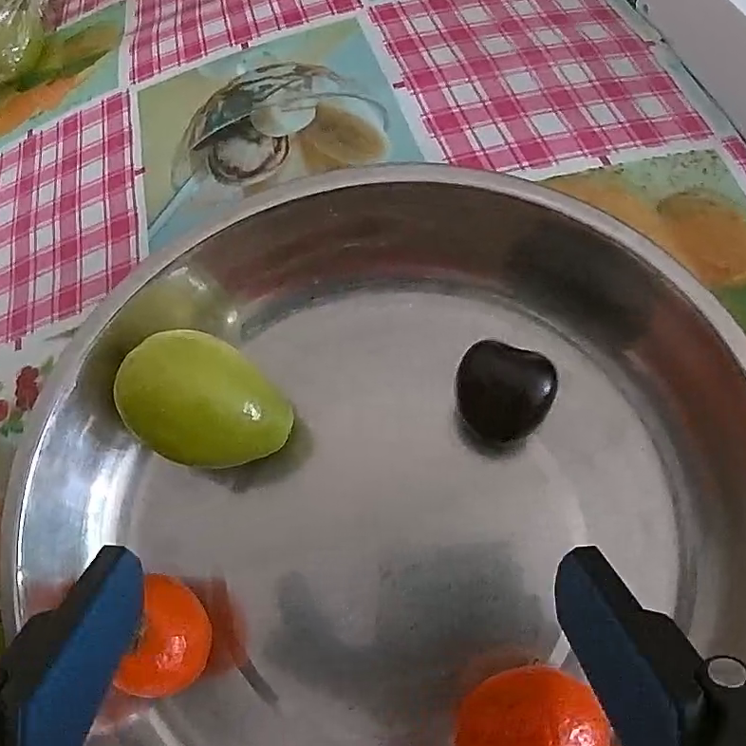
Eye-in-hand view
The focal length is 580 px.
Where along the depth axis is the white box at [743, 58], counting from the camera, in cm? The camera is 17.4 cm from the white box at [743, 58].
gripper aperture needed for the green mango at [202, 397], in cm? Around 5.1 cm across.
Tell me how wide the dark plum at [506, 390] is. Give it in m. Best guess: 0.028 m.
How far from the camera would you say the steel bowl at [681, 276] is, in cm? Looks like 14.8 cm.
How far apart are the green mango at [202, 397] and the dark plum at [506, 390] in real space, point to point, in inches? Approximately 3.4 in.
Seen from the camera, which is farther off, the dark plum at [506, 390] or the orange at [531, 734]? That's the dark plum.
